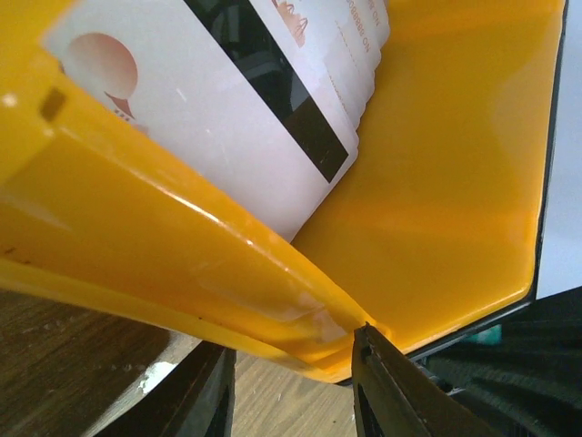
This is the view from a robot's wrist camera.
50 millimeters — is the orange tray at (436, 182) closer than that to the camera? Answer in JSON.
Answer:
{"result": false}
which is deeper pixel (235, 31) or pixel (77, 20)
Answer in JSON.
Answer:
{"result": "pixel (235, 31)"}
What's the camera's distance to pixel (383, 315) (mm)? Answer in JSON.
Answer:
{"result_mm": 101}
